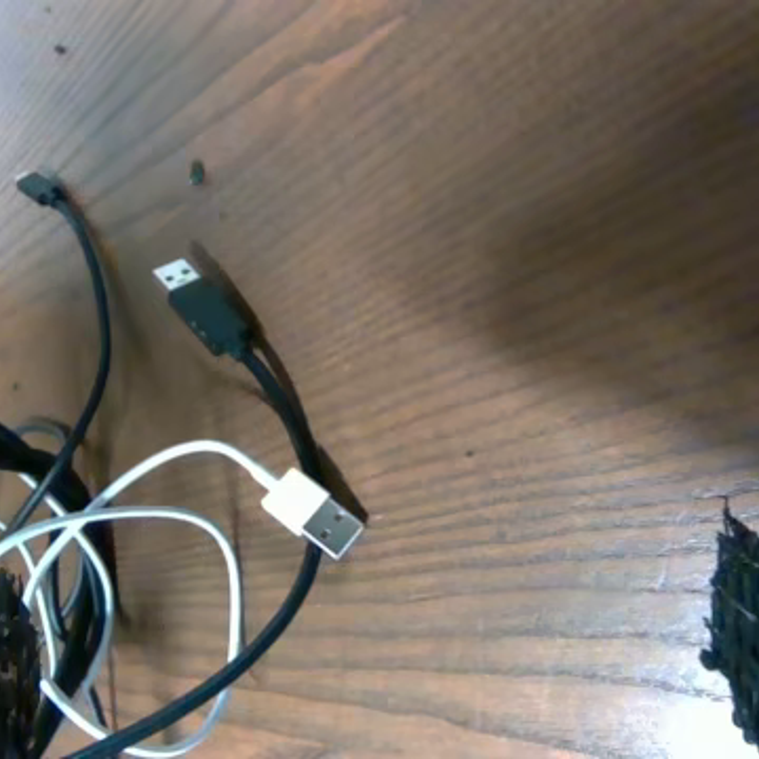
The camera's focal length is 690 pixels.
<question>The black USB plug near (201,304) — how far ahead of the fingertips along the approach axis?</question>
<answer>Something like 0.134 meters.</answer>
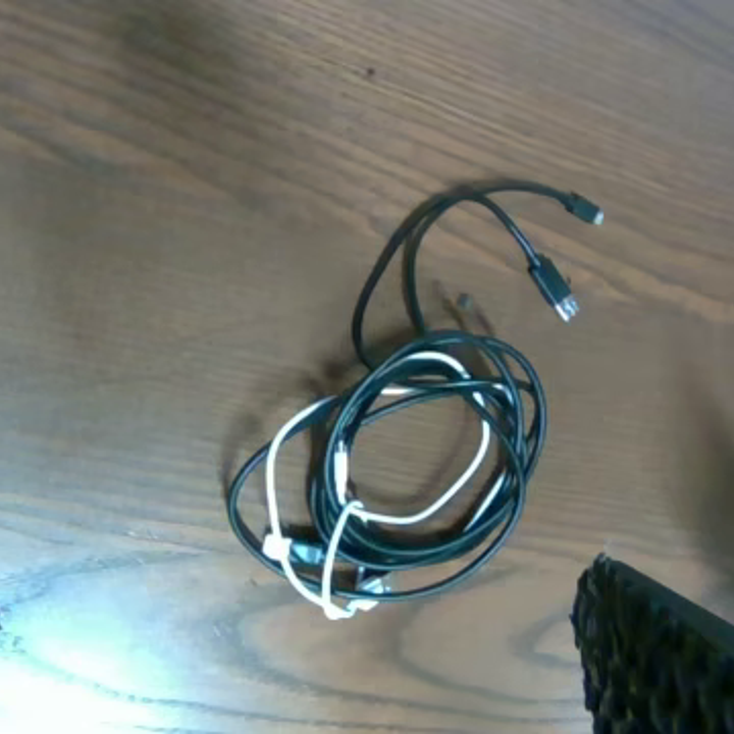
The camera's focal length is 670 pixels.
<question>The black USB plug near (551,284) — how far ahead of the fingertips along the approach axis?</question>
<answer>Something like 0.322 meters.</answer>
